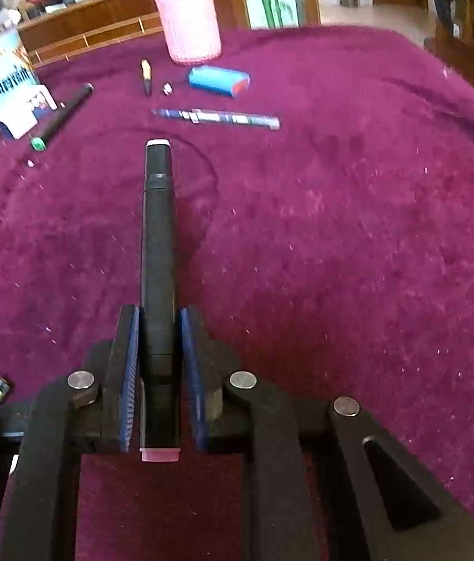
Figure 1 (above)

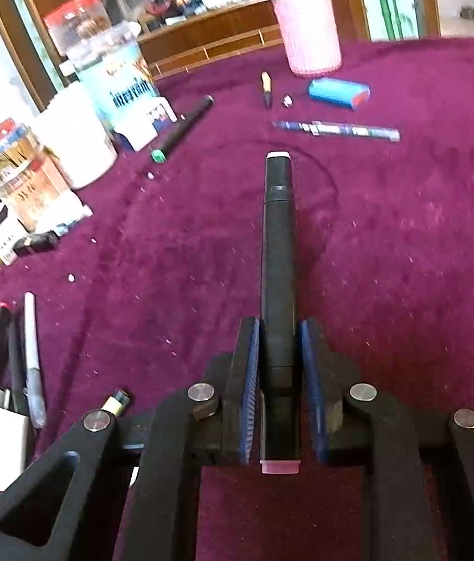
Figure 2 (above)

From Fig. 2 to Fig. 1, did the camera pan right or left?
right
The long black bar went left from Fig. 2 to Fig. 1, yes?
yes
